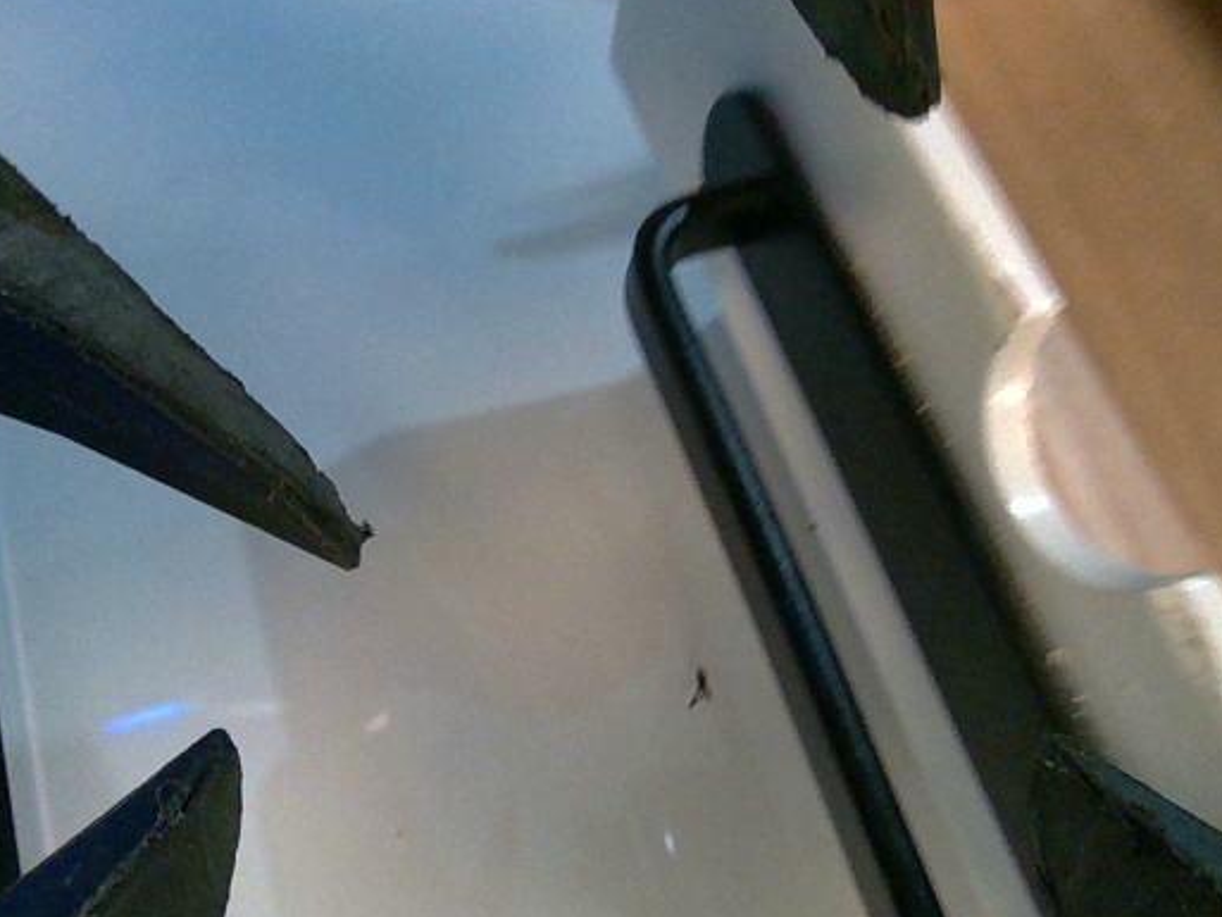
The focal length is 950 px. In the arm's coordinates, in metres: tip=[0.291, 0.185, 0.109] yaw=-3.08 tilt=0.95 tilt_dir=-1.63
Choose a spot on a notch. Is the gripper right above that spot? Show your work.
Notch: pixel (1075, 470)
Going straight down, the gripper lands at: (453, 896)
Gap right in the image ≈ 0.118 m
Gap up in the image ≈ 0.081 m
Image right, in the arm's axes = (cos(yaw), sin(yaw)) = (cos(-3.08), sin(-3.08)) = (-0.998, -0.062)
Image up, in the arm's axes = (-sin(yaw), cos(yaw)) = (0.062, -0.998)
Move = gap right × image right + gap up × image up = 0.118 × (-0.998, -0.062) + 0.081 × (0.062, -0.998) = (-0.113, -0.088) m
Target = tip + move = (0.291, 0.185) + (-0.113, -0.088) = (0.178, 0.097) m
Length of the move = √((-0.113)² + (-0.088)²) = 0.143 m
Lined up (within 0.02 m)? 0.143 ≥ 0.02, so no
